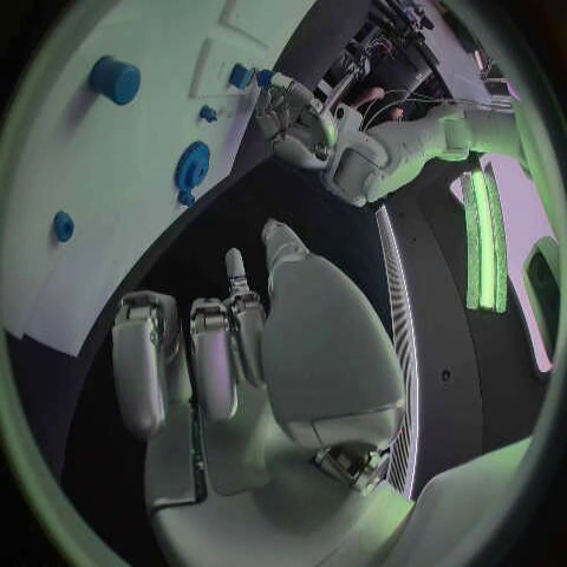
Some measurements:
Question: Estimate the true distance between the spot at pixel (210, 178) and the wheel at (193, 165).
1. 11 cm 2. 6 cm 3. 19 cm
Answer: 1. 11 cm

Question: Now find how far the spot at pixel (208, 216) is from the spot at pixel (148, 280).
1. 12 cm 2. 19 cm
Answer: 2. 19 cm

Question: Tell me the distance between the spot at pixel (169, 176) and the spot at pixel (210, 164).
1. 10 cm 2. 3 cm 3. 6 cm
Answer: 1. 10 cm

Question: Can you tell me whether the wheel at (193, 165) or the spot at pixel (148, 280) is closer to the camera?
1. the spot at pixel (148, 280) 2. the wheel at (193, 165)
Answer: 2. the wheel at (193, 165)

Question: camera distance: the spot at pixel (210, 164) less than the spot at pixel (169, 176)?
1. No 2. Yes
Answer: 1. No

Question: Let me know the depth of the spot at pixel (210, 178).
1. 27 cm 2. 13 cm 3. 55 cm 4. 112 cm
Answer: 1. 27 cm

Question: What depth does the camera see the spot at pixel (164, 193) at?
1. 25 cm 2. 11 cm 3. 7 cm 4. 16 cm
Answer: 4. 16 cm

